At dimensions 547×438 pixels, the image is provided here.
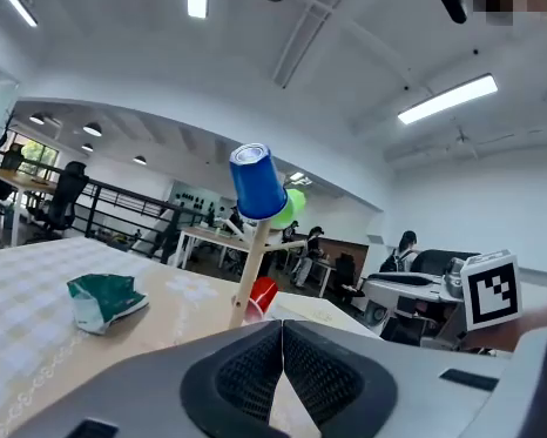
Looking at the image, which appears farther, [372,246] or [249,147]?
[372,246]

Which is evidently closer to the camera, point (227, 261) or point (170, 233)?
point (170, 233)

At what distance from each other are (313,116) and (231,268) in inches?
138.13

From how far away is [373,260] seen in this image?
3.367 m

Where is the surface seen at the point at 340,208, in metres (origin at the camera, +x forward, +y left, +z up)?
(4.754, -1.867, 0.312)

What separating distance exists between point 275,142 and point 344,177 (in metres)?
1.434

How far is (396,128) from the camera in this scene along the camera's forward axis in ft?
8.899

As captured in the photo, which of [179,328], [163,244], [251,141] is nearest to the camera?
[179,328]

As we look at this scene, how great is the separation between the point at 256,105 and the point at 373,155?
8.313 ft

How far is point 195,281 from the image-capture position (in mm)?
604

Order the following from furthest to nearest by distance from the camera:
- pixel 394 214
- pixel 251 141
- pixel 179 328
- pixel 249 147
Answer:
pixel 394 214
pixel 251 141
pixel 179 328
pixel 249 147

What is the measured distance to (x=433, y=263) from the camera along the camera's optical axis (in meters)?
0.671

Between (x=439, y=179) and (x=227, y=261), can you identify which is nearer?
(x=439, y=179)

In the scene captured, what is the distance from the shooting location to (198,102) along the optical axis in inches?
97.85

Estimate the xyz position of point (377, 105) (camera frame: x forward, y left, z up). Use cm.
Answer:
(253.7, -174.3, 199.0)

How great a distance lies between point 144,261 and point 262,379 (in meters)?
0.743

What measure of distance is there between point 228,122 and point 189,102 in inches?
28.05

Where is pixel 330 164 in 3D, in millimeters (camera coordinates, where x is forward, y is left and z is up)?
(3119, -1028, 998)

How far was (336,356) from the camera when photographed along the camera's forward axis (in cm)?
6.1

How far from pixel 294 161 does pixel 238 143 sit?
94.1cm

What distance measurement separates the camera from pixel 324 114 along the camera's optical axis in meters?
3.063

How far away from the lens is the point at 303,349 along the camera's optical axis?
0.261 ft

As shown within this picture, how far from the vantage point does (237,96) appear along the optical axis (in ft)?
8.673
